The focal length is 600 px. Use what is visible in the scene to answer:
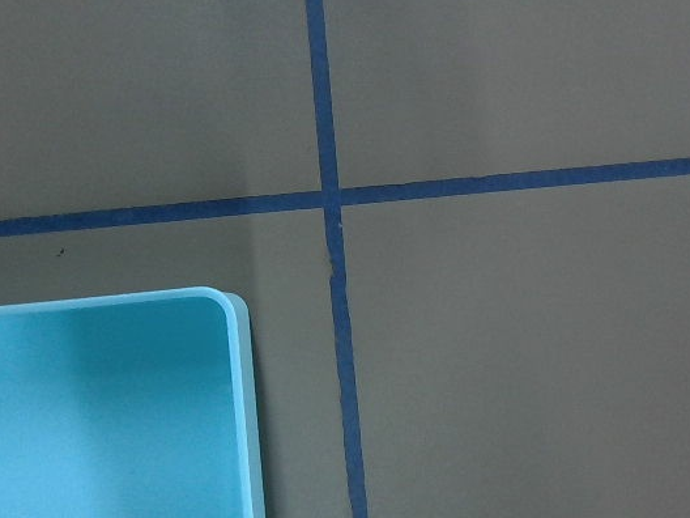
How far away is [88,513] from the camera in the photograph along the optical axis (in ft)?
1.165

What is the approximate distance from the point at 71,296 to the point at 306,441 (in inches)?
6.37

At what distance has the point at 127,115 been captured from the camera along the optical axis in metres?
0.354

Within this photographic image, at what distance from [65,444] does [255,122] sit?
0.714ft

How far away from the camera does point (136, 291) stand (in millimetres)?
356

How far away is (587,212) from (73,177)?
30.4cm

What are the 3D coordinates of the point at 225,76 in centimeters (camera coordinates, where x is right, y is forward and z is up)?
(-7.0, 35.5, 10.7)

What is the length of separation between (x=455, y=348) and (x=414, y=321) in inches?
1.16

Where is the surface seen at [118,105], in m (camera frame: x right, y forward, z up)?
(-0.132, 0.354, 0.090)

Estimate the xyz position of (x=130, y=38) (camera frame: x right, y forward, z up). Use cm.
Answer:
(-12.5, 35.3, 12.9)

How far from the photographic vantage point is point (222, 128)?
0.356 m

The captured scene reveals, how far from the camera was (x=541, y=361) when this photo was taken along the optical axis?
0.362 m

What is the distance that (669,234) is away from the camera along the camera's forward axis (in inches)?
14.23

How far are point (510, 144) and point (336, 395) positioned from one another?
182mm

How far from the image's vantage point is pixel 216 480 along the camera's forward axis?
1.169 ft

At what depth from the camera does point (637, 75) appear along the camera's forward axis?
1.178ft

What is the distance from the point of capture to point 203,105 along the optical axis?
0.355 meters

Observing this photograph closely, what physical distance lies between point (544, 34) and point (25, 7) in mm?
305
